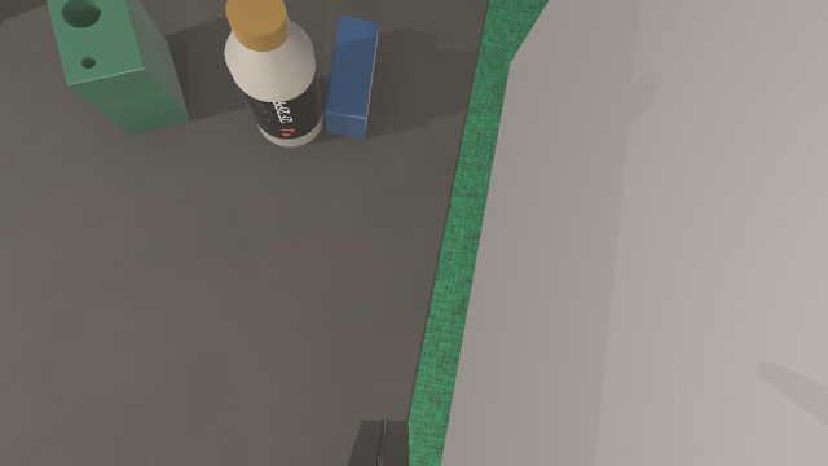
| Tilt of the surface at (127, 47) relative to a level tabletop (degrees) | 0 |
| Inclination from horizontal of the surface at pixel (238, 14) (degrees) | 0 |
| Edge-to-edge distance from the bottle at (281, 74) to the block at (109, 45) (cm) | 4.8 |
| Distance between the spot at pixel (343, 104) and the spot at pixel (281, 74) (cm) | 6.6 |
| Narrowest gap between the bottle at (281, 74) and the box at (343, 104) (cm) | 0.5 |
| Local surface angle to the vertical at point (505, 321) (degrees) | 0 |
